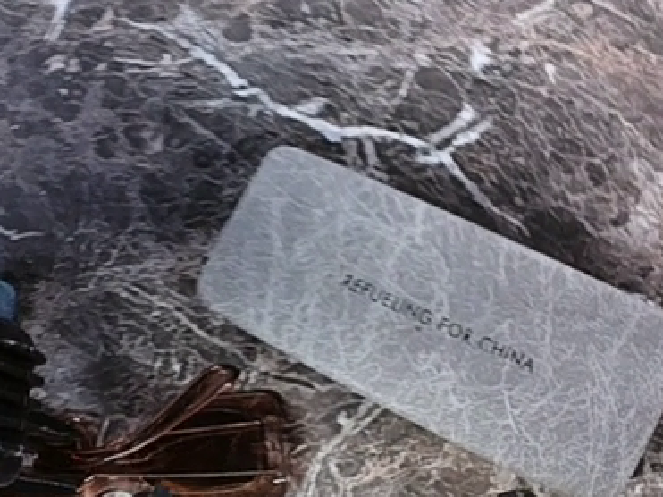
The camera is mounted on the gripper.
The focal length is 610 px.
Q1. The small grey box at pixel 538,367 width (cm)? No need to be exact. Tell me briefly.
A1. The physical width of the small grey box at pixel 538,367 comes out to 6 cm.

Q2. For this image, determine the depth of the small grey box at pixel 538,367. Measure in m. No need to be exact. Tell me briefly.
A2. The distance between the lens and the small grey box at pixel 538,367 is 0.18 m.

